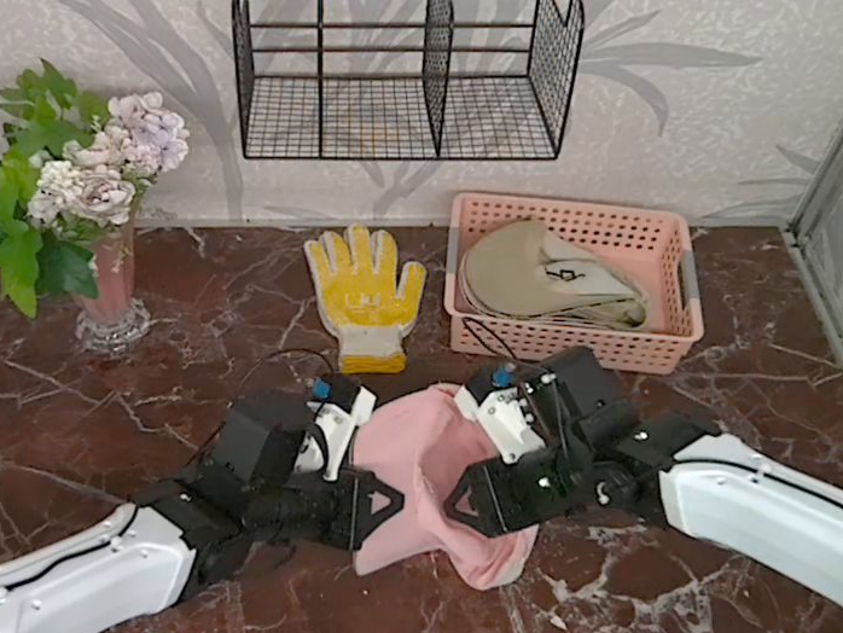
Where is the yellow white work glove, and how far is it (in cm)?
(362, 301), 113.9 cm
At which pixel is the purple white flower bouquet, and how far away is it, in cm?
(75, 168), 85.2 cm
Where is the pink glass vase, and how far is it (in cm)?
(114, 323), 108.6 cm
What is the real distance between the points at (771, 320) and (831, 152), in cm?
24.4
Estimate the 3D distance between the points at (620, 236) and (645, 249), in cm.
3.9
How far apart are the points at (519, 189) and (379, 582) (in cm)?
58.7
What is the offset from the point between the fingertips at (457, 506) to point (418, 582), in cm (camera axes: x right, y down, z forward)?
-3.4, 8.7, 4.2
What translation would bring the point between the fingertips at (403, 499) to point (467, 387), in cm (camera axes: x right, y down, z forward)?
5.9, -10.7, -0.9
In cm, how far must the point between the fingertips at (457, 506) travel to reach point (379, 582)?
12.3
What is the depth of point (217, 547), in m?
0.640
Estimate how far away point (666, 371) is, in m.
1.066
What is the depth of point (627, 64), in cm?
108.4
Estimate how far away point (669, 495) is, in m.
0.613
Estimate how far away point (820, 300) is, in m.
1.197
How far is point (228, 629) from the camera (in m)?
0.881
